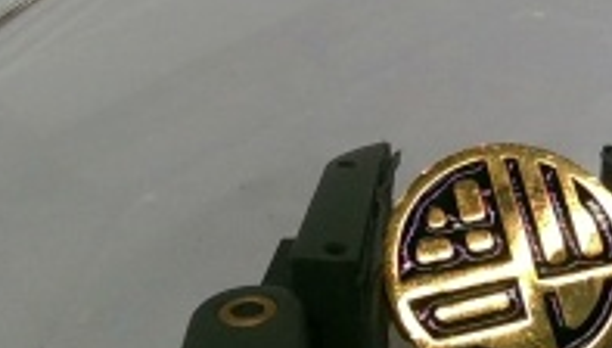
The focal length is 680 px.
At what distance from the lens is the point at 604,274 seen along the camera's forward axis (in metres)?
0.079

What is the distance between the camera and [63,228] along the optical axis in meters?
0.155

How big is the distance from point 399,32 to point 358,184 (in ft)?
0.259

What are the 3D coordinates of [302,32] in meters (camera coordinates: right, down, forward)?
(0.000, -0.034, 0.166)

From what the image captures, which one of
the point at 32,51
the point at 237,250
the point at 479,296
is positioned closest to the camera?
the point at 479,296

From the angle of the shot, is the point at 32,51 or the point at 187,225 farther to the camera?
the point at 32,51

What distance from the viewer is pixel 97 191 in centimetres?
15.8

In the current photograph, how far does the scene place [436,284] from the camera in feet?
0.275

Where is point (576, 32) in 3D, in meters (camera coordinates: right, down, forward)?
(0.063, -0.033, 0.149)

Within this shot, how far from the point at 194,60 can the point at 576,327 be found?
0.384 feet

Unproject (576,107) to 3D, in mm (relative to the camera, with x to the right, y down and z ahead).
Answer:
(59, -15, 141)

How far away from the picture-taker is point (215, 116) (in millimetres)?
160

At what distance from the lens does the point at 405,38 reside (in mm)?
158

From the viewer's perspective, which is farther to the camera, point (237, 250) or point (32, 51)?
point (32, 51)

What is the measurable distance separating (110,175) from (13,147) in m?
0.025

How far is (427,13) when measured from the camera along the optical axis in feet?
0.524

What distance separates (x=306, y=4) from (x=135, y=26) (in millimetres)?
42

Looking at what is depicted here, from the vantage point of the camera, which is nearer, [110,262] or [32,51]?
[110,262]

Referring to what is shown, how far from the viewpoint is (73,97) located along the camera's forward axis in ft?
0.558

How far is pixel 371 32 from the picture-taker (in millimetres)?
161

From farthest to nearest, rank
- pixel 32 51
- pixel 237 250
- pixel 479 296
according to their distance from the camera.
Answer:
pixel 32 51 > pixel 237 250 > pixel 479 296

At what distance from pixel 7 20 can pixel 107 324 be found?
0.087 metres

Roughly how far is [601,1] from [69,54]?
129 millimetres
